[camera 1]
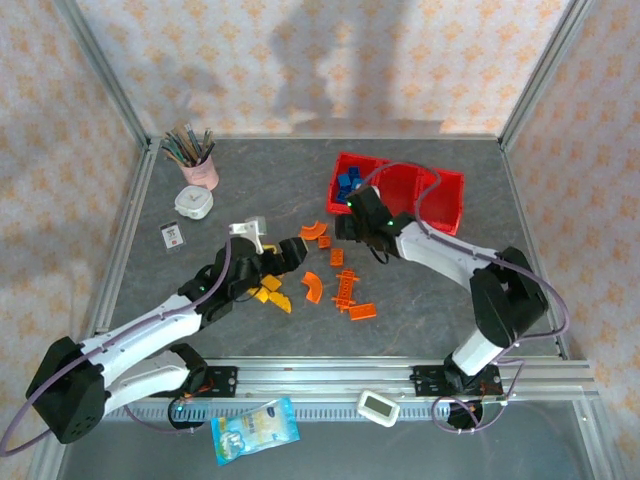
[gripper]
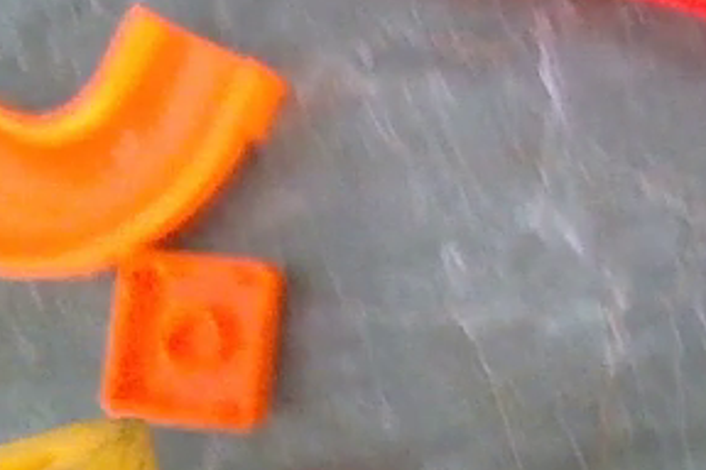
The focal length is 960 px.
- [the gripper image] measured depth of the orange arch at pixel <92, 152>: 20 centimetres
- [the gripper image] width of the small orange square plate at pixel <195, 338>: 3 centimetres
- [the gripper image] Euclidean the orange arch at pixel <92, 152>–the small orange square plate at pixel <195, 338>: 5 centimetres
